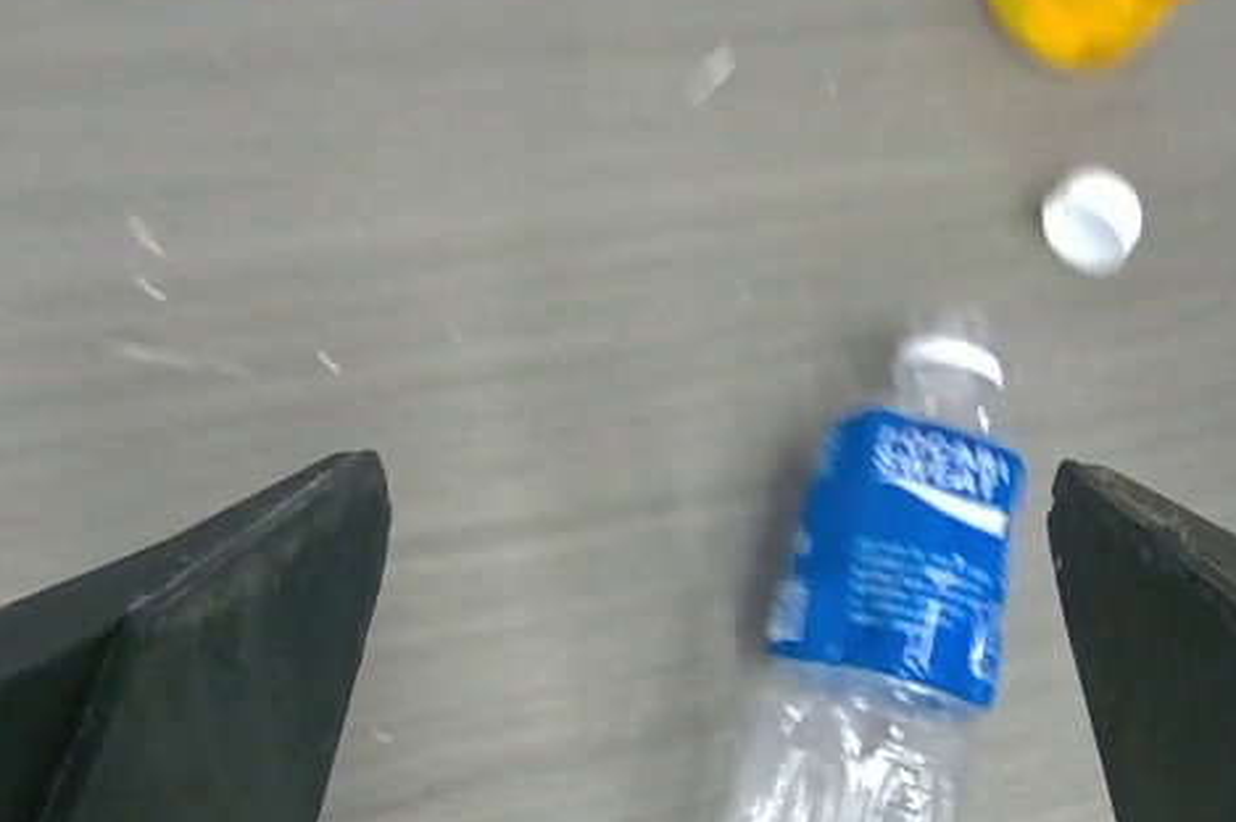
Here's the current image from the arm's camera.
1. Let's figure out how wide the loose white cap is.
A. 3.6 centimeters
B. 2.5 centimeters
A
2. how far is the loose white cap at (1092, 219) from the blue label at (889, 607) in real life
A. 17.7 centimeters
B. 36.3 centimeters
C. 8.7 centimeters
A
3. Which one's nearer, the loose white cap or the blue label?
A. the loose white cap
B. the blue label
B
